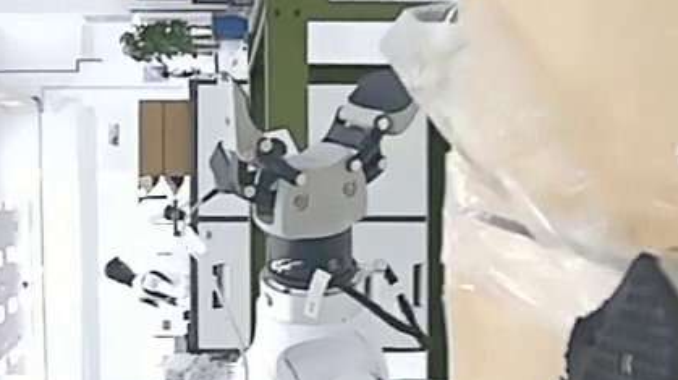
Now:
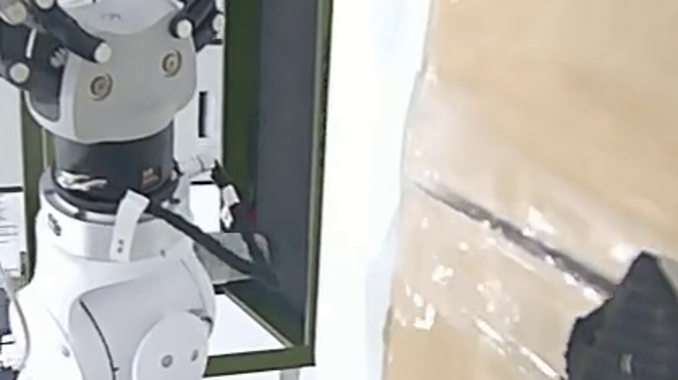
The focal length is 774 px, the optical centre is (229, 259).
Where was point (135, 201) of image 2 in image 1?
[321, 275]
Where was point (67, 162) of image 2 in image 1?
[277, 254]
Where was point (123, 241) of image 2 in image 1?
[314, 305]
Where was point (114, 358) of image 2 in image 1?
out of view
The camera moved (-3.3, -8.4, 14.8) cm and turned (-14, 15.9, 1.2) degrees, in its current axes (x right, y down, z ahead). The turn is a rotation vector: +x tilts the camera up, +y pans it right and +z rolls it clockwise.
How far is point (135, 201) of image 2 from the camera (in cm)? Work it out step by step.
In image 1: (321, 275)
Lens distortion: small
Corrected for the turn = (321, 275) rotated by (14, -15.9, -1.2) degrees = (101, 82)
Disparity in y = 82 - 201 = -119 px
Pixels from centre = 82 - 259 = -177 px
Depth = (focal length * move down - pixels from centre * move ahead) / disparity = (774 * (-8.4) - (-177) * 14.8) / (-119) = (-6501.6 - (-2619.6)) / (-119) = -3882 / (-119) = 32.6 cm
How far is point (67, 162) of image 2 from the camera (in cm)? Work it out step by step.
In image 1: (277, 254)
Lens distortion: small
Corrected for the turn = (277, 254) rotated by (14, -15.9, -1.2) degrees = (54, 58)
Disparity in y = 58 - 162 = -104 px
Pixels from centre = 58 - 259 = -201 px
Depth = (focal length * move down - pixels from centre * move ahead) / disparity = (774 * (-8.4) - (-201) * 14.8) / (-104) = (-6501.6 - (-2974.8)) / (-104) = -3526.8 / (-104) = 33.9 cm
